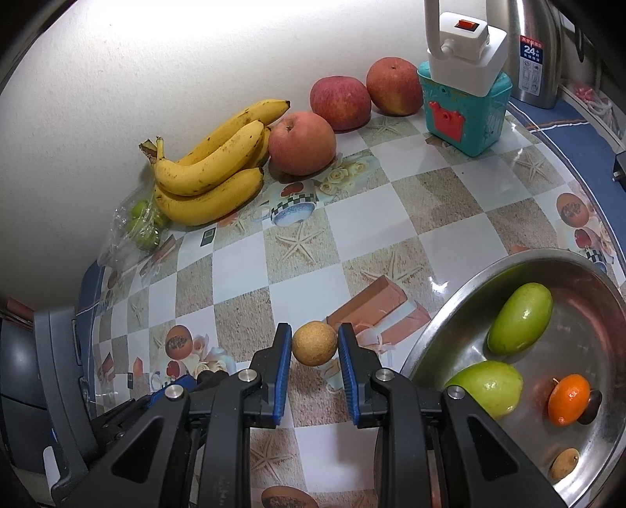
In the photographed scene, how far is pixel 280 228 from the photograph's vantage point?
23.4cm

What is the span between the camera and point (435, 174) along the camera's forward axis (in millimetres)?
194

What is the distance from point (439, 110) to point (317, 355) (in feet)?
0.783

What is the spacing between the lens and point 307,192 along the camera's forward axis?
0.240 m

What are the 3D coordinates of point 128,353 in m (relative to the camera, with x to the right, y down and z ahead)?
(-0.274, 0.127, 0.266)

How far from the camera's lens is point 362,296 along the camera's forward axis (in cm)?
17.9

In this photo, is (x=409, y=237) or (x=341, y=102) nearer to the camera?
(x=409, y=237)

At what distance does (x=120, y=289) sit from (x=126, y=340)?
0.370 ft

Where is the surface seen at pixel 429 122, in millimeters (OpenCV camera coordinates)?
(127, -158, 201)

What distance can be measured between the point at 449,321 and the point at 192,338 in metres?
0.238

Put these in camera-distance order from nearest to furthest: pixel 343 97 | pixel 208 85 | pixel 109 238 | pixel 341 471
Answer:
pixel 341 471 < pixel 343 97 < pixel 208 85 < pixel 109 238

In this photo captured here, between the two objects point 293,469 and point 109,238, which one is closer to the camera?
point 293,469

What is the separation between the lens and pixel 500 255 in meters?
0.144

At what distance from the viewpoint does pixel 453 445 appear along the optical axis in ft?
0.150

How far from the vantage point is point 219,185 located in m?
0.255

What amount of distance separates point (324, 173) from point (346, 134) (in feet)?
0.233

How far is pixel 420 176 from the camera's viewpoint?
0.199 m

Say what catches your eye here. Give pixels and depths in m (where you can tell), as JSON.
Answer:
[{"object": "teal box", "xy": [464, 106], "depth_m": 0.140}, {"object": "small round tan fruit", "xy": [314, 343], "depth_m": 0.121}, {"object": "steel flask", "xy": [536, 47]}, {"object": "steel bowl", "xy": [438, 317], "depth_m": 0.124}]
